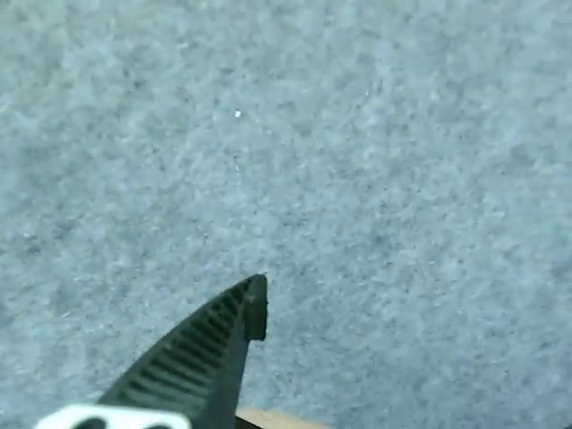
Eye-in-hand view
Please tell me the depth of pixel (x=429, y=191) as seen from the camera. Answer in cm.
roughly 14.4 cm
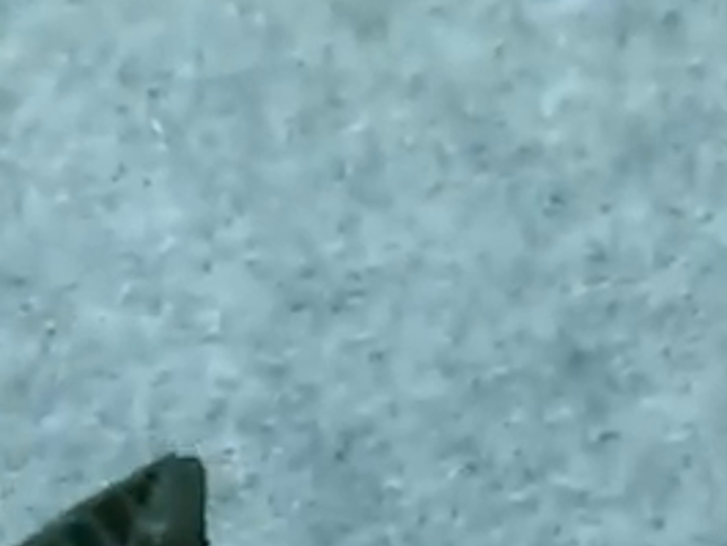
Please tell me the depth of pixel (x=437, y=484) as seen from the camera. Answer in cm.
roughly 14.8 cm
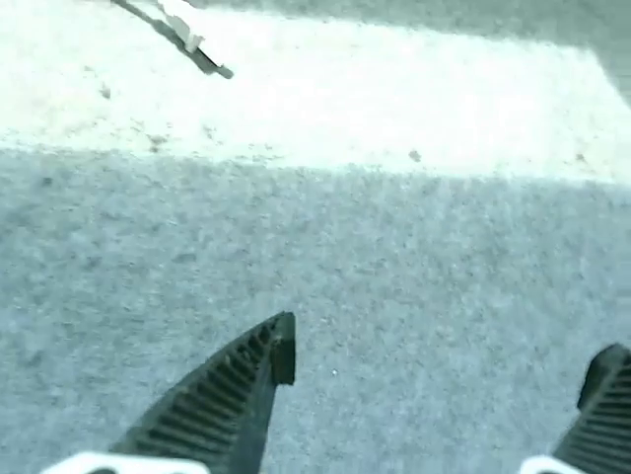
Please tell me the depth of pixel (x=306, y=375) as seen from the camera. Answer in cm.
roughly 23.3 cm
